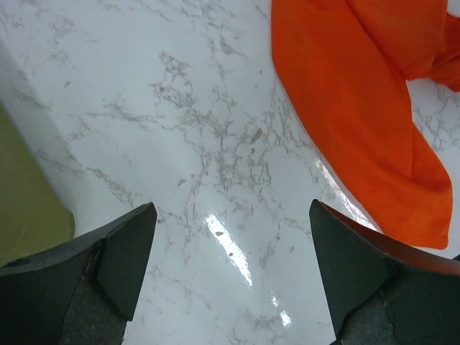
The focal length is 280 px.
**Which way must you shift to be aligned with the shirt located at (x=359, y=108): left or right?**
Going by the photo, right.

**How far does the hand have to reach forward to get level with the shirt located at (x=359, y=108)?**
Estimated 21.6 centimetres.

